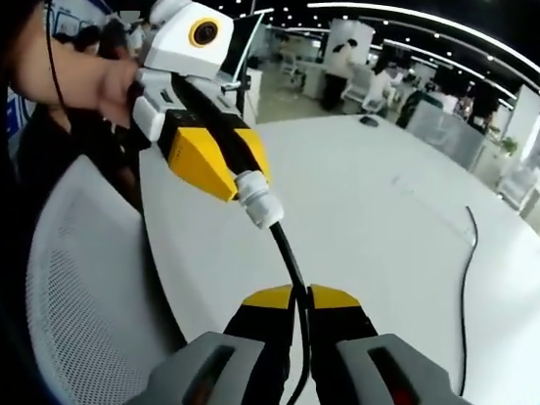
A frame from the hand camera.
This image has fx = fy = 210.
Prompt: gripper aperture needed for the gland?
Response: ~0.7 inches

Prompt: How far does the gland extend at its longest?
Response: ~1.3 inches

Prompt: Where along the depth axis is the gland, counting from the camera?
Response: ~4.3 inches

